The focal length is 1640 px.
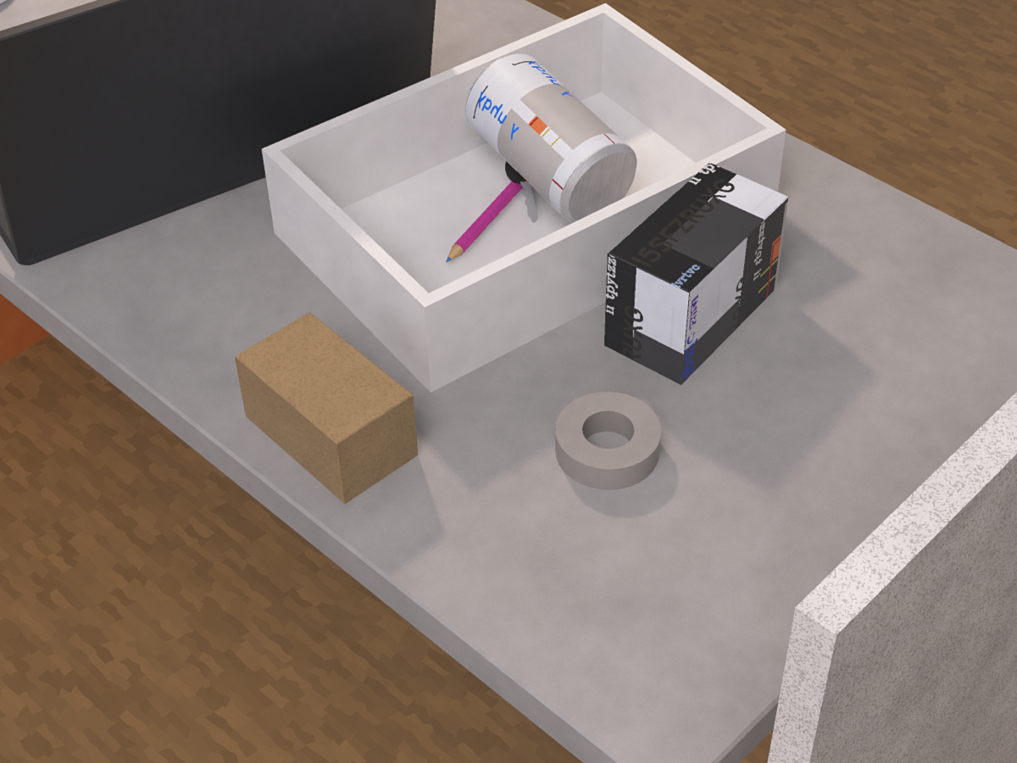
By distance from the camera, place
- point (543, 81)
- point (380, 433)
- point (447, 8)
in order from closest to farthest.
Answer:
point (380, 433) → point (543, 81) → point (447, 8)

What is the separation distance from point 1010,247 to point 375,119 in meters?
0.46

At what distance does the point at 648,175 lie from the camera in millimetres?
1215

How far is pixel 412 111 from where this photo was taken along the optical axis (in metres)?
1.18

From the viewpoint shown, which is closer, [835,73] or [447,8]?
[447,8]

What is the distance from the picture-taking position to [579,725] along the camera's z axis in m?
0.89

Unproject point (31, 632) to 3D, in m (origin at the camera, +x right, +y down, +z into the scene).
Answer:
(-0.606, 0.318, 2.088)

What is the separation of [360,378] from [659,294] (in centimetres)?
19.4

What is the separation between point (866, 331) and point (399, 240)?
1.085ft

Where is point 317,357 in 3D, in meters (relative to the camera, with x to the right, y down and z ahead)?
(-0.117, -0.015, 1.009)

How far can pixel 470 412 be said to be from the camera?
1.05 metres

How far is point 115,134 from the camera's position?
110.4cm

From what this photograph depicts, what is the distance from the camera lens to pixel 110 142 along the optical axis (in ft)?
3.63

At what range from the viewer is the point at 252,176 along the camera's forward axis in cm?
121.5

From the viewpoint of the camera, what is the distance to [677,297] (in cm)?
101.6

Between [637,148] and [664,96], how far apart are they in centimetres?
4.5

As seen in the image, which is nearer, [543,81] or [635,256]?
[635,256]
